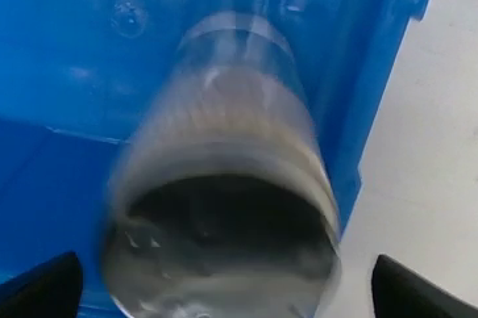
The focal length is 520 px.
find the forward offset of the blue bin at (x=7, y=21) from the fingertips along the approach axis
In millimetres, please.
136 millimetres
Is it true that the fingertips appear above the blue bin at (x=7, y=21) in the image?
no
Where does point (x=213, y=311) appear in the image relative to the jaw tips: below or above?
below
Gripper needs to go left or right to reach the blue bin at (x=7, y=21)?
left
